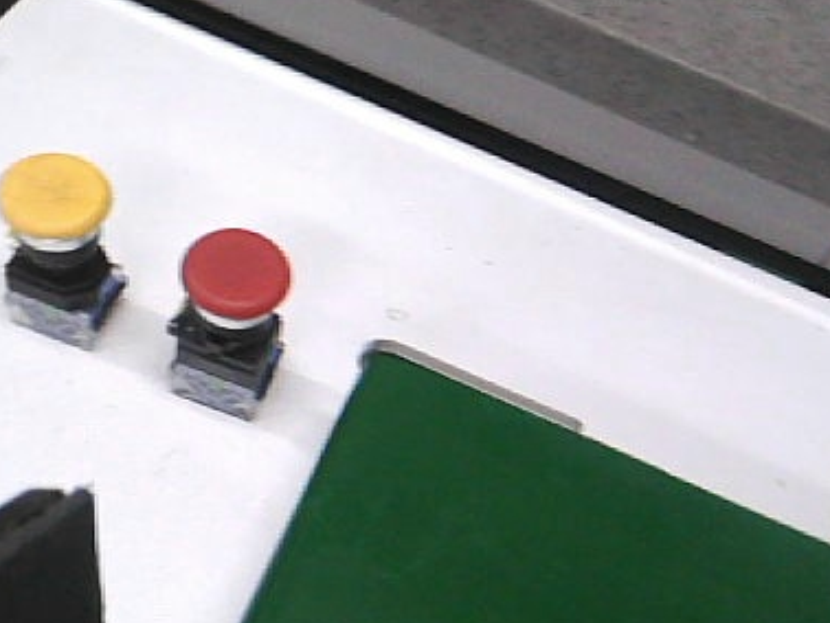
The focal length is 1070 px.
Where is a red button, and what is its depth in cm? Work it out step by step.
Location: (233, 268)
Endpoints: (183, 274), (288, 274)
Span in the image = 288 - 183 = 105 px
Actual span ≈ 3.6 cm
Depth = focal length × actual span / span in the image = 1070 × 3.6 / 105 = 36.7 cm
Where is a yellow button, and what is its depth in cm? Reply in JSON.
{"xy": [53, 196], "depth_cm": 37.6}
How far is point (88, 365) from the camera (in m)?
0.424
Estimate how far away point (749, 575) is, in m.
0.361
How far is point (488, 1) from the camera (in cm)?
47.9
